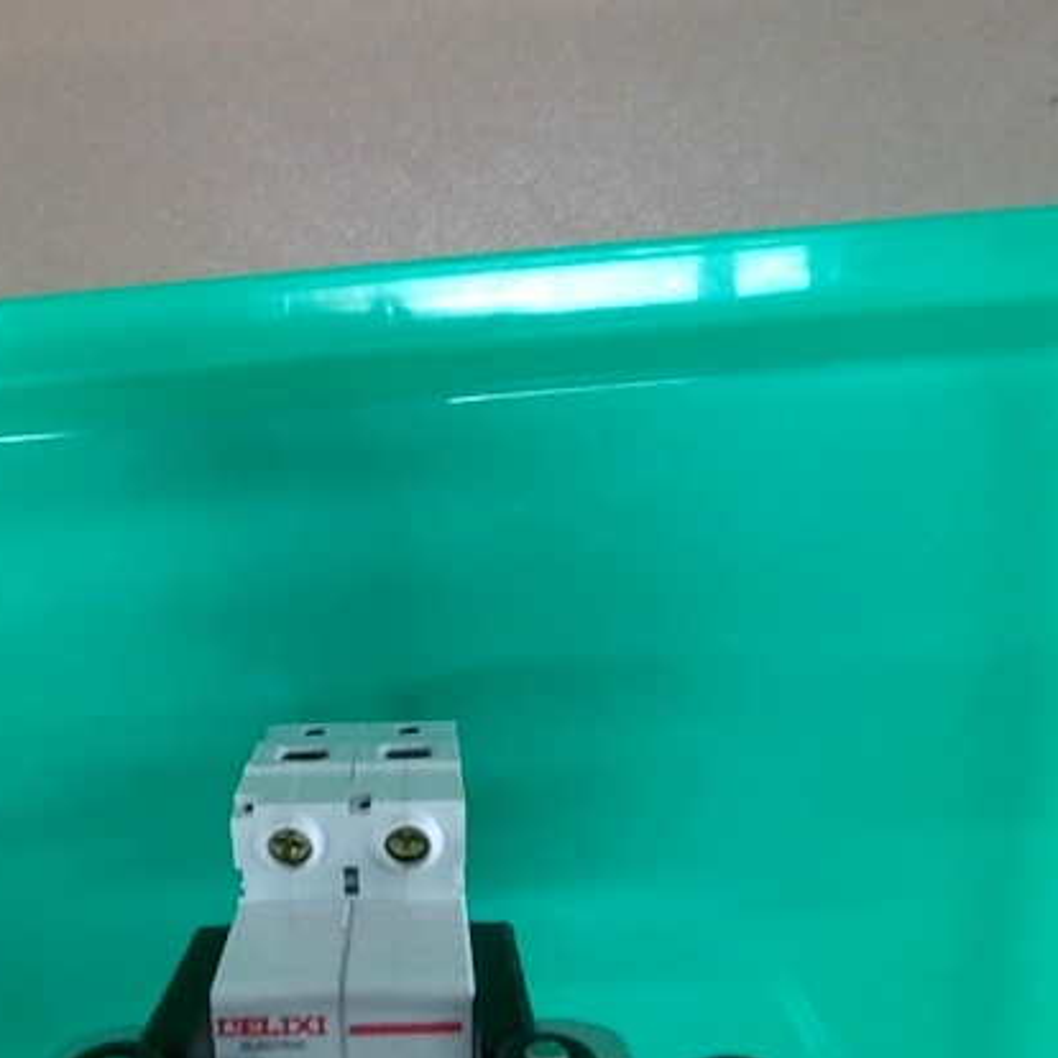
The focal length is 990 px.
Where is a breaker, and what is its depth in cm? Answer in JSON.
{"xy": [346, 972], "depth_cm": 13.6}
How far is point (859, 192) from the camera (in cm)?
18.7
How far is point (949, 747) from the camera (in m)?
0.216
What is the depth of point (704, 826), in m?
0.221
